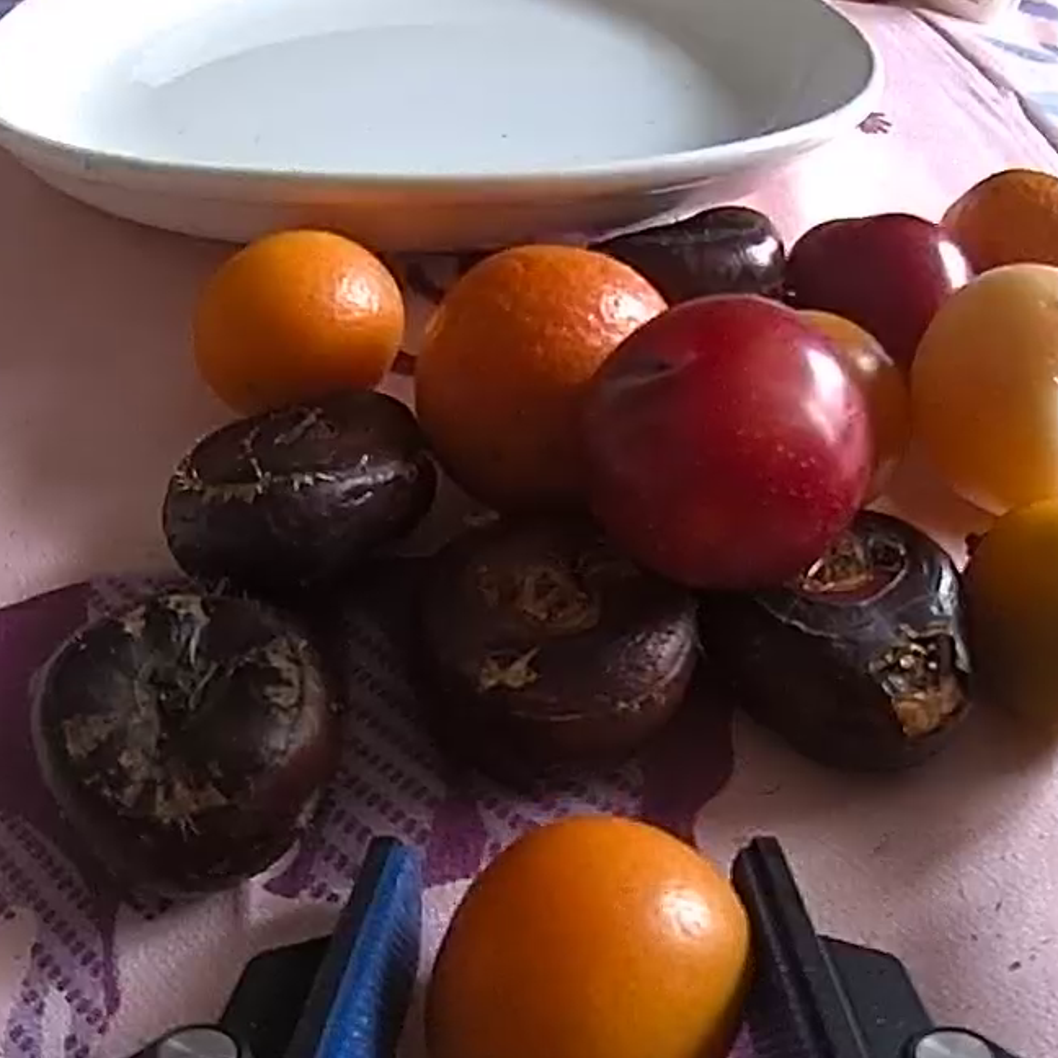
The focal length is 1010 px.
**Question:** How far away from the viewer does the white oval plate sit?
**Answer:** Approximately 16.6 cm

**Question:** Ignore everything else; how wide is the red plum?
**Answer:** Approximately 3.9 cm

